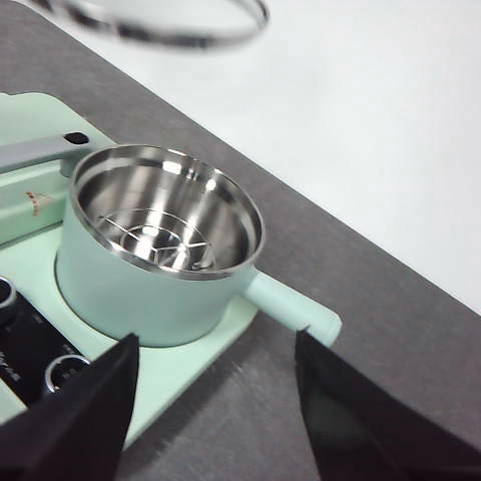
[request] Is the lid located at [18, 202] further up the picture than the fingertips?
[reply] Yes
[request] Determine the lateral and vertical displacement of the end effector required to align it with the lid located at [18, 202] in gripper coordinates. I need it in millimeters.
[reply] Left: 161mm, down: 34mm
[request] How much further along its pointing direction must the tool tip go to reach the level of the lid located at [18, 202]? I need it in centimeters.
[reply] 25.1cm
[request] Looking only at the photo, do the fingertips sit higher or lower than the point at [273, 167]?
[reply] Lower
